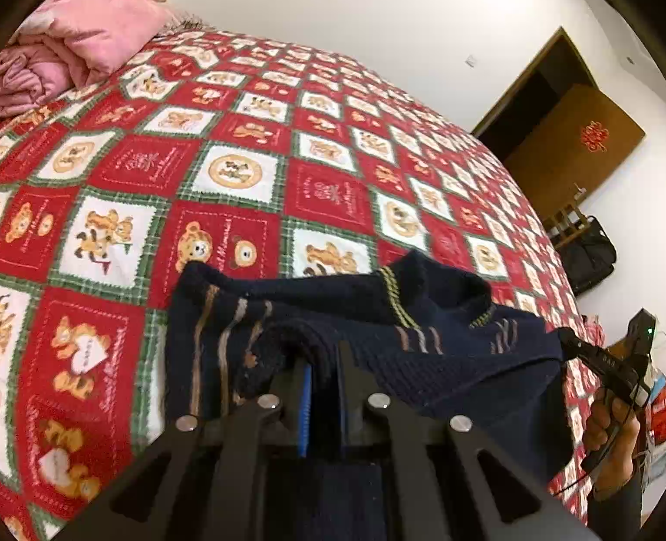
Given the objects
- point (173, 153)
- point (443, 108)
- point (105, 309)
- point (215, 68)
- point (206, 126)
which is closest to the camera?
point (105, 309)

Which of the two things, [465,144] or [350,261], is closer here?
[350,261]

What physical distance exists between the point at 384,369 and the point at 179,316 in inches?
4.78

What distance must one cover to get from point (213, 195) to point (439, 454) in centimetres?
23.1

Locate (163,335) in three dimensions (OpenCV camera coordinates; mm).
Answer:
(-109, 41, 142)

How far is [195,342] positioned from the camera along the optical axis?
0.445 ft

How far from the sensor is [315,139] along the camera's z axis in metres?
0.335

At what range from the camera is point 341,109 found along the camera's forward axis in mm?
454

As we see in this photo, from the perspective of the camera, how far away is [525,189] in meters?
2.057

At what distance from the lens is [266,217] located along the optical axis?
217 millimetres

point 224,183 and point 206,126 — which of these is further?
point 206,126

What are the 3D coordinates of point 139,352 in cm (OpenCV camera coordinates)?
(-12.1, 5.0, 12.8)

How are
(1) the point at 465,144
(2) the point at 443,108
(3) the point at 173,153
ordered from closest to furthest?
(3) the point at 173,153, (1) the point at 465,144, (2) the point at 443,108

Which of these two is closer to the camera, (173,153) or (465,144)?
(173,153)

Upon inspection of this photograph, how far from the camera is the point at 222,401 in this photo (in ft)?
0.417

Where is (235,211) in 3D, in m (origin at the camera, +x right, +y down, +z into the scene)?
(-0.080, -0.050, 0.207)

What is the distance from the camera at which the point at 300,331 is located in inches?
4.34

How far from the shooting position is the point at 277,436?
0.217ft

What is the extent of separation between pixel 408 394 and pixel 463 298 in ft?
0.575

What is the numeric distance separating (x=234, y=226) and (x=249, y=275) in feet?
0.146

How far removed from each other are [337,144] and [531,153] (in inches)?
112.86

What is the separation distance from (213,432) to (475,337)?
268 millimetres

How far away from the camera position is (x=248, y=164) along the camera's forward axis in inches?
9.53
